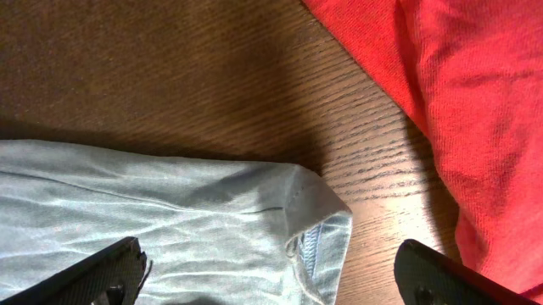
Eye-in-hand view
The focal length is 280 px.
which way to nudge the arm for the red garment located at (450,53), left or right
Right.
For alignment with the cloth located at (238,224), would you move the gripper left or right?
Left.
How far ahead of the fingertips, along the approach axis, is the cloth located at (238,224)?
3.8 cm.
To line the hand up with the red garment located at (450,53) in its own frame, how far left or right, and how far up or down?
6.3 cm to the right, 6.3 cm up.
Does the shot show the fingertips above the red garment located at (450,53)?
No.
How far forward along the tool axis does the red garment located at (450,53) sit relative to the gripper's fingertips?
2.8 cm.
